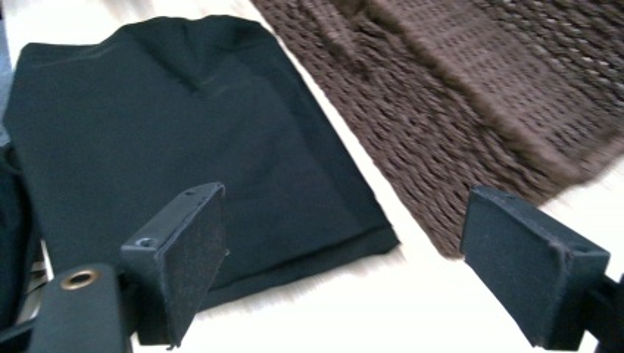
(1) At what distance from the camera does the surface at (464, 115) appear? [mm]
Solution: ~163mm
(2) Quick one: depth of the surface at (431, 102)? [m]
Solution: ~0.179m
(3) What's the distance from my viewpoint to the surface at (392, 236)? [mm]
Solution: ~218mm
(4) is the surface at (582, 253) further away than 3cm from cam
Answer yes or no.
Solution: yes
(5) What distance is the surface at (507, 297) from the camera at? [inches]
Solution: ~3.1in
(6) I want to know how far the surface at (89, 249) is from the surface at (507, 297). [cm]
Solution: ~21.5cm
